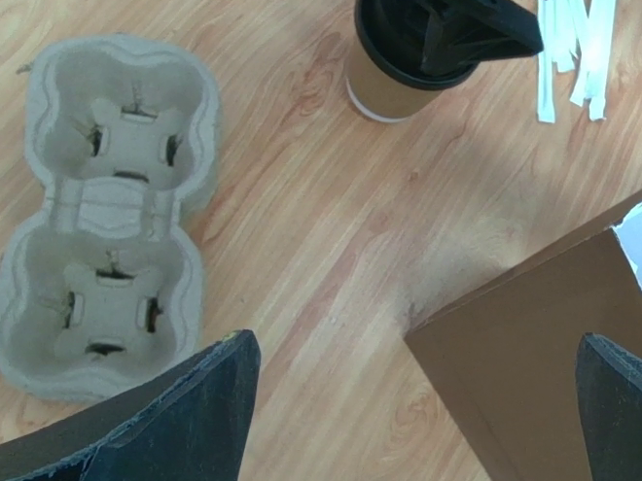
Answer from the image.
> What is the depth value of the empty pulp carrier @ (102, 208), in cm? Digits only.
37.5
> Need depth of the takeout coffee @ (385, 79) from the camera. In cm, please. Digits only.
41.2
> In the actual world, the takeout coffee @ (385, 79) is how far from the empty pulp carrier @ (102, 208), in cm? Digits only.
18.8
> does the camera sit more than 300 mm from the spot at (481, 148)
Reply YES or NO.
YES
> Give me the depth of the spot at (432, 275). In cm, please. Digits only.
48.0
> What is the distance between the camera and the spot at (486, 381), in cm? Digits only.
36.5
